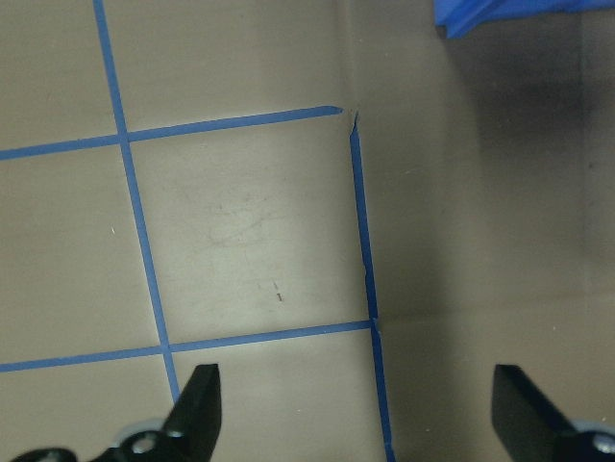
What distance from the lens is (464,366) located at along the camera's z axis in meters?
0.51

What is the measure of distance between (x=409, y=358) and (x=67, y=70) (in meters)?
0.48

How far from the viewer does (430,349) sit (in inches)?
19.95

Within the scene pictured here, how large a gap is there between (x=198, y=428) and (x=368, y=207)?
38.0 cm

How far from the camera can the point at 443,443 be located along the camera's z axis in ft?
1.73

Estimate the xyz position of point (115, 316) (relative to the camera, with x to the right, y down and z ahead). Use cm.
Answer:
(-22.2, 9.6, 50.4)

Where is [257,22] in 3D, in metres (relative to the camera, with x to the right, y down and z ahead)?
(-0.055, -0.210, 0.447)

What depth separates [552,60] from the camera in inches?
17.72

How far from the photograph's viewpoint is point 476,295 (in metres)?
0.49

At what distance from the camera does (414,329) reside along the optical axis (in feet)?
1.65

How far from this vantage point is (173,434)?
0.11 m

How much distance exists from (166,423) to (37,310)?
48.1 centimetres

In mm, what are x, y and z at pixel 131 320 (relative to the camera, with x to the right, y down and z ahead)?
(-205, 100, 504)

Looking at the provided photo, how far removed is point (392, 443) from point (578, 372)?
0.23m

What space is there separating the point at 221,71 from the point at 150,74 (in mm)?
73

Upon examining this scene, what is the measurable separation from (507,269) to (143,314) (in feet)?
1.34

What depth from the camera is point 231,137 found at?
1.533ft

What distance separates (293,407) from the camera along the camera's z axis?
521mm
